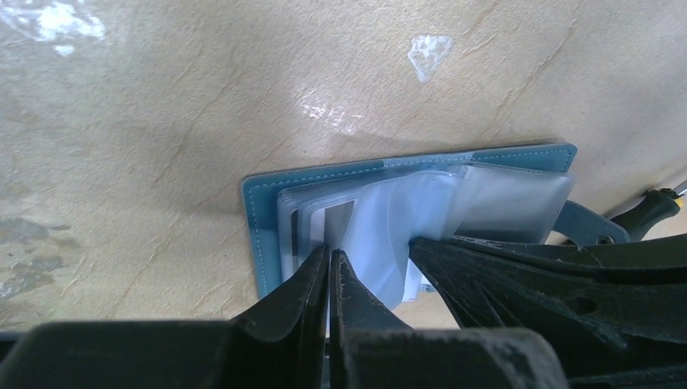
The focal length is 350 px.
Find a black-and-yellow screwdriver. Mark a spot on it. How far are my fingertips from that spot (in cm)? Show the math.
Where the fingertips would meet: pixel (330, 254), depth ~ 14.8 cm
Black-and-yellow screwdriver: pixel (659, 207), depth ~ 23.0 cm
Ahead = object depth - fingertip depth = 23.0 - 14.8 = 8.2 cm
Right of the fingertips ~ 21.6 cm
Down from the fingertips ~ -1.8 cm
Straight-line distance = sqrt(ahead**2 + right**2 + down**2) = sqrt(8.2**2 + 21.6**2 + (-1.8)**2) = 23.2 cm
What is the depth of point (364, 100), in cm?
12.8
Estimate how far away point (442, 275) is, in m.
0.170
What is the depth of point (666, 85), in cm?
17.5
